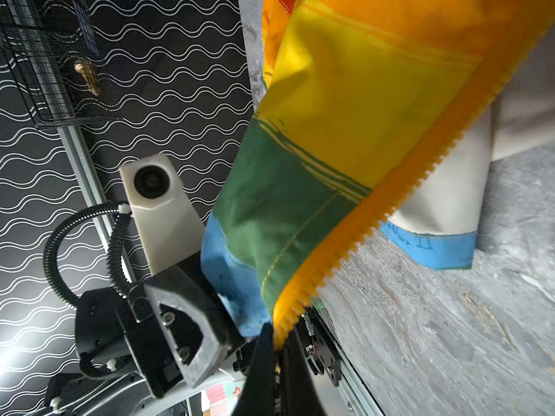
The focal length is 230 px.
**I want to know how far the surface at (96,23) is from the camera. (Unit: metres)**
Somewhere near 0.461 m.

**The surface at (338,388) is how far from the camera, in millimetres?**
It's roughly 401 mm from the lens.

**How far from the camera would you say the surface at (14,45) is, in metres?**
About 0.424 m from the camera.

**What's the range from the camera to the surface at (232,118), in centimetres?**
Close to 59.3 cm.

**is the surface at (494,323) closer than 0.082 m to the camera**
No

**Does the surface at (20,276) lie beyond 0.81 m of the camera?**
No

